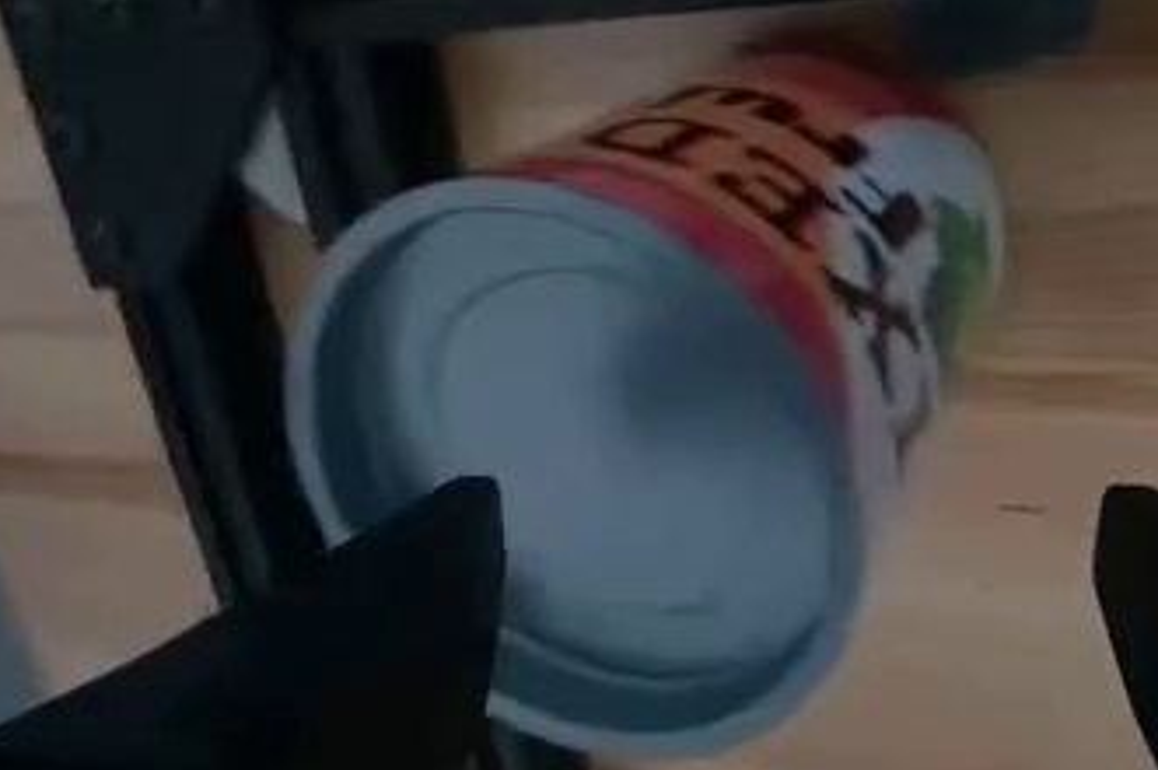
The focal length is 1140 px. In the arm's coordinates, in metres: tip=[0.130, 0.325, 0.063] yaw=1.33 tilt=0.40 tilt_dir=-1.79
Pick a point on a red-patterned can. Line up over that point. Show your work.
Red-patterned can: pixel (638, 323)
Where the gripper would land: (827, 549)
Offset right in the picture ≈ -0.020 m
Offset up in the picture ≈ 0.021 m
Picture right, in the arm's axes = (cos(yaw), sin(yaw)) = (cos(1.33), sin(1.33)) = (0.238, 0.971)
Picture up, in the arm's axes = (-sin(yaw), cos(yaw)) = (-0.971, 0.238)
Move = offset right × picture right + offset up × picture up = -0.020 × (0.238, 0.971) + 0.021 × (-0.971, 0.238) = (-0.025, -0.014) m
Goal = tip + move = (0.130, 0.325) + (-0.025, -0.014) = (0.105, 0.311) m
Distance to move = √((-0.025)² + (-0.014)²) = 0.029 m
Lined up to begin with (within 0.02 m)? 0.029 ≥ 0.02, so no
